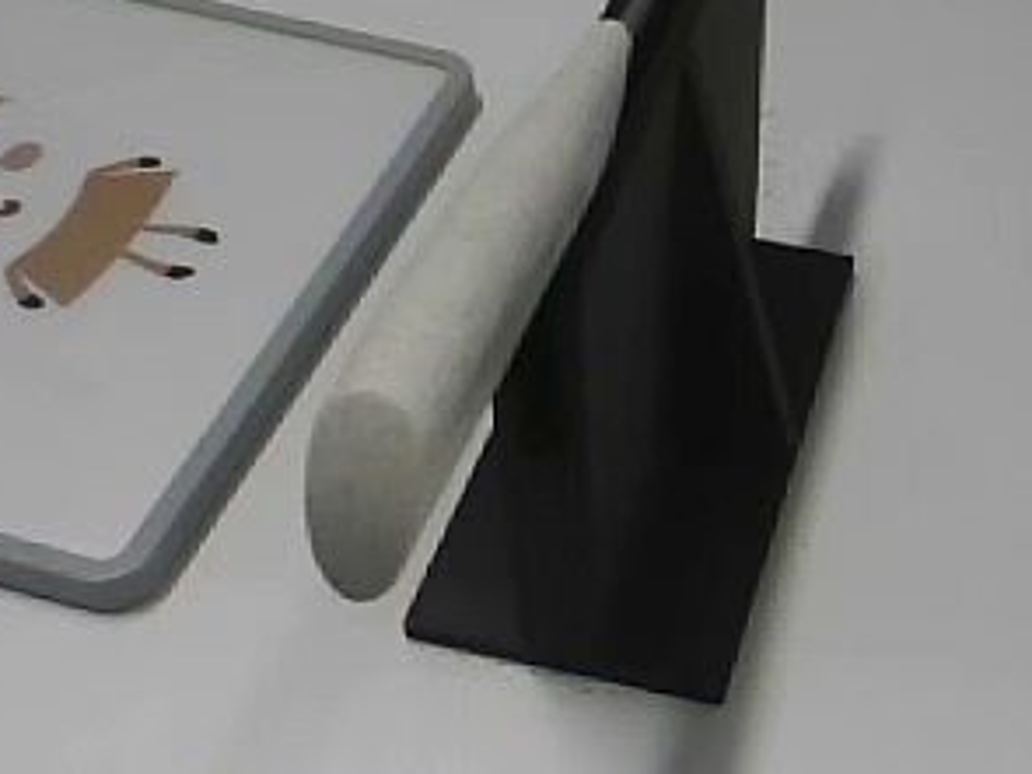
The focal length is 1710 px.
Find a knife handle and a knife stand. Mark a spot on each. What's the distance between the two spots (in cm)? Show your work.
Knife handle: at (425, 369), depth ≈ 26.1 cm
Knife stand: at (603, 555), depth ≈ 38.3 cm
Offset in the image plane ≈ 3.2 cm
Depth offset = 38.3 - 26.1 = 12.2 cm
Total distance = √(offset in the image plane² + depth offset²) = √(3.2² + 12.2²) = 12.6 cm
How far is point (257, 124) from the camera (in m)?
0.534
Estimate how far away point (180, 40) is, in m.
0.559
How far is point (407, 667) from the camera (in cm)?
41.0
